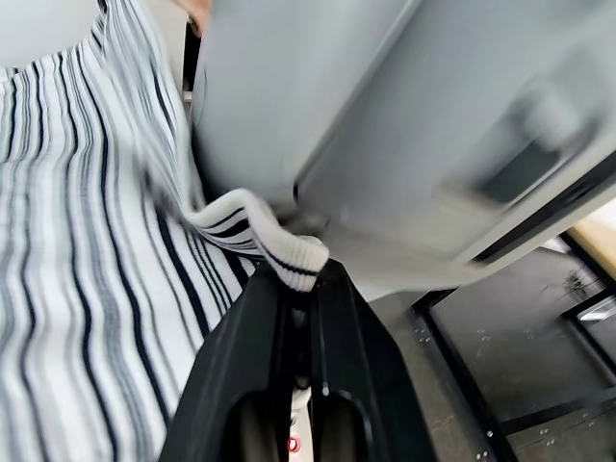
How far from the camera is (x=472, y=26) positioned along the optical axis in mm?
71

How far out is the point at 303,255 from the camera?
2.74 inches

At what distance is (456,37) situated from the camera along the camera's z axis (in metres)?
0.073

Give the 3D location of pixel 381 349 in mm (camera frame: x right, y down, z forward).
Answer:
(14, 21, 59)

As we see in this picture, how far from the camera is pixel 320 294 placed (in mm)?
67

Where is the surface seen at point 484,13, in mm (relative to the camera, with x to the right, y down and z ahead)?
(41, -56, 69)

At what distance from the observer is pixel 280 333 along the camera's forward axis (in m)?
0.062

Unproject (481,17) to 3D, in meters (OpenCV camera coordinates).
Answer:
(0.040, -0.055, 0.069)

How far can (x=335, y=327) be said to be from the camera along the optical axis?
0.201 ft

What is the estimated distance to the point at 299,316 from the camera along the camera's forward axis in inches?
2.70

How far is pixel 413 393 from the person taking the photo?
54 millimetres

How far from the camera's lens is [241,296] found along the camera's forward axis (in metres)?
0.068
